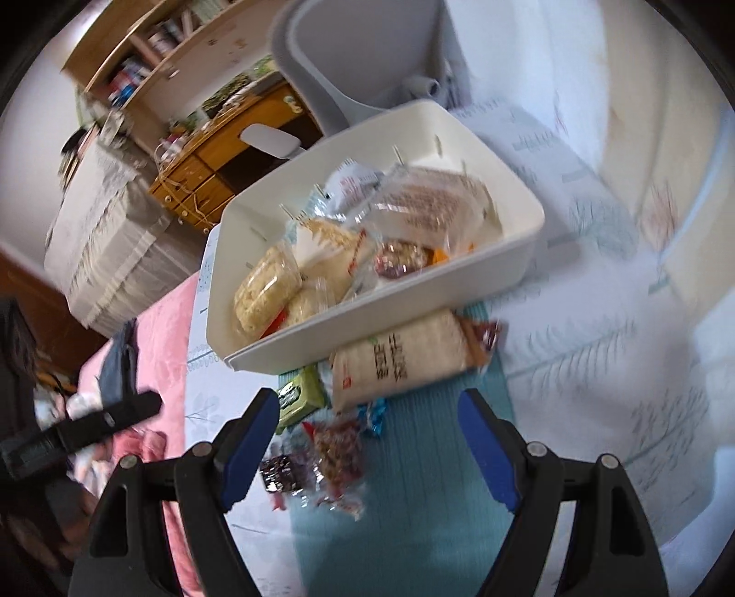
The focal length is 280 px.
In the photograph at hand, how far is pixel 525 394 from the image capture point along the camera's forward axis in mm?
208

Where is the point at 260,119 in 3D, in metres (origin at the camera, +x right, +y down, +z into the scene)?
(-0.423, -0.776, 0.849)

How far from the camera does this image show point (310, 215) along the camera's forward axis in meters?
0.365

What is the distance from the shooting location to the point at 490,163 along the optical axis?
8.55 inches

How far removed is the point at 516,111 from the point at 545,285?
340 millimetres

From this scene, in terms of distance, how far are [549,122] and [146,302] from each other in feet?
6.768

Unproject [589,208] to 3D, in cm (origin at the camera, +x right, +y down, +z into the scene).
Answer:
(25.7, -12.6, 23.6)

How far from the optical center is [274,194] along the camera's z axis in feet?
1.184

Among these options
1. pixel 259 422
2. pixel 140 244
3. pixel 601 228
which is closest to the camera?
pixel 259 422

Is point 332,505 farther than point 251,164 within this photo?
No

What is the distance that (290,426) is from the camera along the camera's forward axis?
28.4 cm

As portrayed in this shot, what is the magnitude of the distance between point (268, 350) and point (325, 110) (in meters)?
0.462

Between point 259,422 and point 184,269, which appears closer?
point 259,422

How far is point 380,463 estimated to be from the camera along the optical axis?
235 millimetres

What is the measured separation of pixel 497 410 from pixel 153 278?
1.789 metres

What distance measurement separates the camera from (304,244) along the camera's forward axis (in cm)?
32.8

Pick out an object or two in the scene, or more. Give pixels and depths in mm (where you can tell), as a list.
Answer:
- white bin (368, 331): 251 mm
- teal mat (414, 515): 204 mm
- dark snack bar (280, 469): 254 mm
- pale leaf-print cloth (597, 349): 192 mm
- green packet (299, 395): 275 mm
- white chair (368, 55)

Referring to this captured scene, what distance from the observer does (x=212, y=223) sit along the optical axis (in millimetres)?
1238
